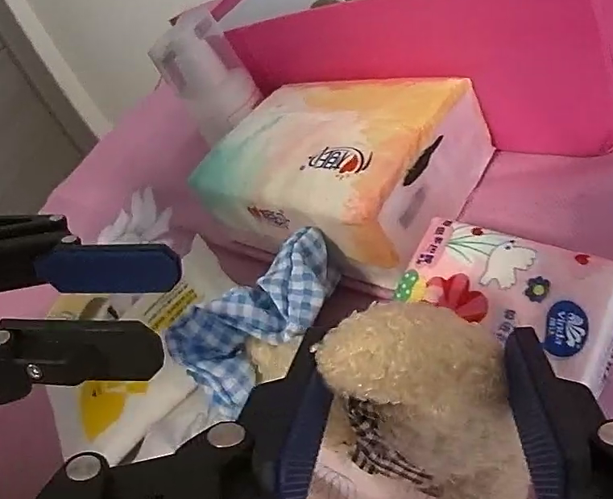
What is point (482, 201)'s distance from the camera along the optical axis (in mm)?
210

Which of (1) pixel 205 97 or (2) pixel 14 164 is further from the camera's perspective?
(2) pixel 14 164

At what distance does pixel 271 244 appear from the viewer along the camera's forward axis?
0.794 feet

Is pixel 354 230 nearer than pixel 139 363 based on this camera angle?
No

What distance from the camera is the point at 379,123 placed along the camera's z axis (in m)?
0.192

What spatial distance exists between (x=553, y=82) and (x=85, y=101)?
61.53 inches

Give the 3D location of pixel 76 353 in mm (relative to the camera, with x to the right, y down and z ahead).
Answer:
(-66, 29, 128)

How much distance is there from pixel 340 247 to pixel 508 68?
99 millimetres

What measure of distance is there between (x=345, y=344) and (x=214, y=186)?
0.148 metres

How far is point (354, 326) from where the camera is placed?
111 millimetres

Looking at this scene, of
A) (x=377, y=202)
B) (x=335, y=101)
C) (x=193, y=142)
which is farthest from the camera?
(x=193, y=142)

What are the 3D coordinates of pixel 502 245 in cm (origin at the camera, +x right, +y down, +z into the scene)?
(6.1, -0.1, 14.7)

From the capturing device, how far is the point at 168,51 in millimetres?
260

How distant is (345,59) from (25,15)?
1.478 meters

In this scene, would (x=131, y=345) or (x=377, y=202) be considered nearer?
(x=131, y=345)

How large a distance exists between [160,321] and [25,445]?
0.158 meters

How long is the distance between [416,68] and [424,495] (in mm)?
175

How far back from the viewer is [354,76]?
0.240 m

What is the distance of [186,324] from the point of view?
16.8cm

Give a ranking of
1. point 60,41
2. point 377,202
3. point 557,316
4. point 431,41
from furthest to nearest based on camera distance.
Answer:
1. point 60,41
2. point 431,41
3. point 377,202
4. point 557,316

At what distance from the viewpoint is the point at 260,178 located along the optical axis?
213 millimetres

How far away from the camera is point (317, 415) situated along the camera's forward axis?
0.098 m

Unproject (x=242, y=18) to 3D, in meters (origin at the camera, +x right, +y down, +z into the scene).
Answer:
(-0.056, -0.173, 0.350)
